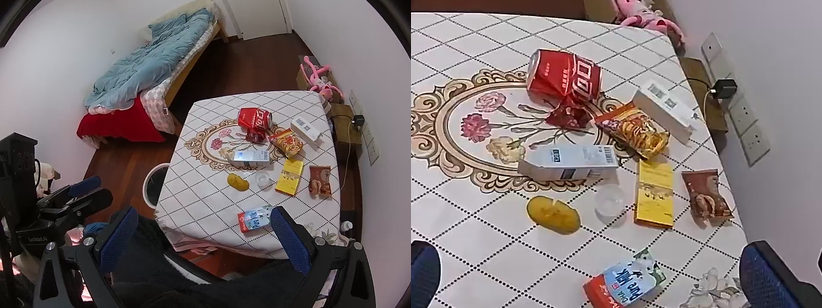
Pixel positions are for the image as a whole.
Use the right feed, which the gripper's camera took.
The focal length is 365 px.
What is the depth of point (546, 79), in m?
0.521
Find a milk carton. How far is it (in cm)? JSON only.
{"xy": [625, 283], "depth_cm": 39.7}
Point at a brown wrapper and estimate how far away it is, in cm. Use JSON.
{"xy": [706, 195], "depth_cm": 51.9}
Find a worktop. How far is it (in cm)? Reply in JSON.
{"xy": [442, 209], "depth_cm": 41.7}
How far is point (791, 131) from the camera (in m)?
0.795
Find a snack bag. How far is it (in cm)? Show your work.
Pixel: (633, 130)
Opposite edges: (609, 111), (661, 153)
Apparent span = √((661 - 609)² + (153 - 111)²) = 67 px
Actual span ≈ 10.4 cm
Depth = focal length × actual span / apparent span = 365 × 10.4 / 67 = 56.7 cm
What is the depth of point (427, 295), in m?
0.098
